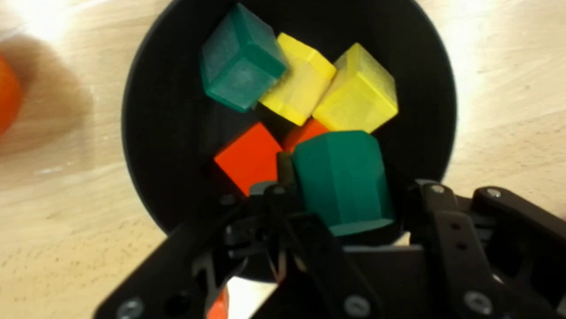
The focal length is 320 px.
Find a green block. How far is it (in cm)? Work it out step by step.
Pixel: (347, 177)
Opposite edges: (331, 132), (356, 233)
Size in the image = √((356 - 331)² + (233 - 132)²) = 104 px
Physical size ≈ 4.6 cm
Depth = focal length × physical size / size in the image = 320 × 4.6 / 104 = 14.2 cm
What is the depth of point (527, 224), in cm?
10.4
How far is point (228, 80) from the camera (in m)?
0.162
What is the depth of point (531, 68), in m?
0.238
